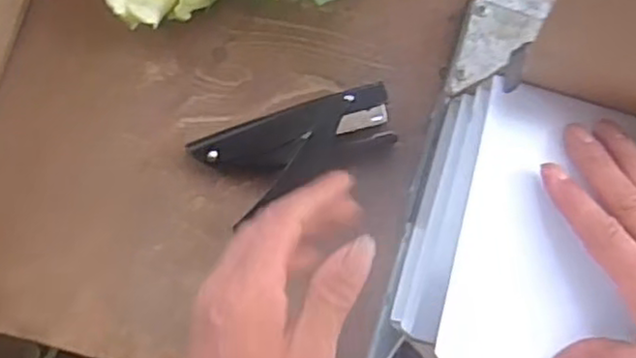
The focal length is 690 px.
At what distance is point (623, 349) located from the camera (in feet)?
1.247

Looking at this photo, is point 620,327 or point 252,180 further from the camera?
point 252,180

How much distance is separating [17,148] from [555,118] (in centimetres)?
39.0

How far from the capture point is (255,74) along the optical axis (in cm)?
54.3

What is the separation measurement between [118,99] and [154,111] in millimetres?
30

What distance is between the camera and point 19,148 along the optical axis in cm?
53.5

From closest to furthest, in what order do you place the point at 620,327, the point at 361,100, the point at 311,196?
1. the point at 311,196
2. the point at 620,327
3. the point at 361,100

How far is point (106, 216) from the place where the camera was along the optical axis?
0.537 metres

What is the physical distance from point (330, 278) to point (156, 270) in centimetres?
23.7

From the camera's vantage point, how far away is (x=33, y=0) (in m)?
0.535

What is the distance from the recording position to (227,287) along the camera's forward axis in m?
0.337

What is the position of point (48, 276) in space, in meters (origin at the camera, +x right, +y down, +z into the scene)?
(-0.199, 0.072, 0.531)

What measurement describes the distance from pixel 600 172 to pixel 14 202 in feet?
1.362

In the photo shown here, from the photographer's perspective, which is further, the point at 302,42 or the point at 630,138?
the point at 302,42

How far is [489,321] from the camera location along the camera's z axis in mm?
419

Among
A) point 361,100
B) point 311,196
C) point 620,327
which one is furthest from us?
point 361,100

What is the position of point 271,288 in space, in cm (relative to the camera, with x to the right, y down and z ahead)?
(-2.2, 5.2, 33.3)

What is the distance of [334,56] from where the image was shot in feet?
1.788

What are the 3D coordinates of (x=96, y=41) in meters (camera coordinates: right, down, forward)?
(-0.171, -0.107, 0.541)

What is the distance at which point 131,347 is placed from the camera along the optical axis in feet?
1.739

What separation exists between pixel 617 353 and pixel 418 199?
18.2 centimetres

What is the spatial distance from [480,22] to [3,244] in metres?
0.397

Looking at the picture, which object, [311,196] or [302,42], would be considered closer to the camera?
[311,196]
